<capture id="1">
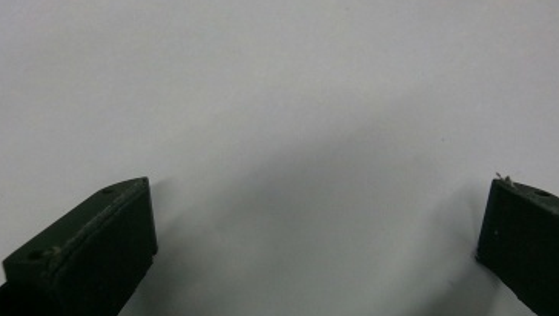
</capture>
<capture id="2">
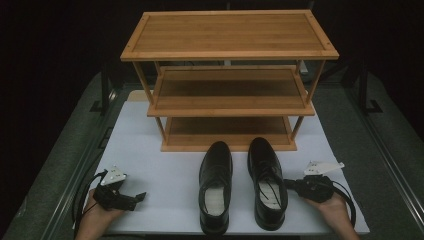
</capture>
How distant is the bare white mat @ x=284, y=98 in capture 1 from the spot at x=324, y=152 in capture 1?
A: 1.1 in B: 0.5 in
A
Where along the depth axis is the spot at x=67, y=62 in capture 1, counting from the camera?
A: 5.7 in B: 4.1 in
A
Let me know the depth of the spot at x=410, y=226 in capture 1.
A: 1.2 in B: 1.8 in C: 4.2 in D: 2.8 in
C
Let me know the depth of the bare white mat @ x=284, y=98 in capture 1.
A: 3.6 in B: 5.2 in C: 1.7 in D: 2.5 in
B
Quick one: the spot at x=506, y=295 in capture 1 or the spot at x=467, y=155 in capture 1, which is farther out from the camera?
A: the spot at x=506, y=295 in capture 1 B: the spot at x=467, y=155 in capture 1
B
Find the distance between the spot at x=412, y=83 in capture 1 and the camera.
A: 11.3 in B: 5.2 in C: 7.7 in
B
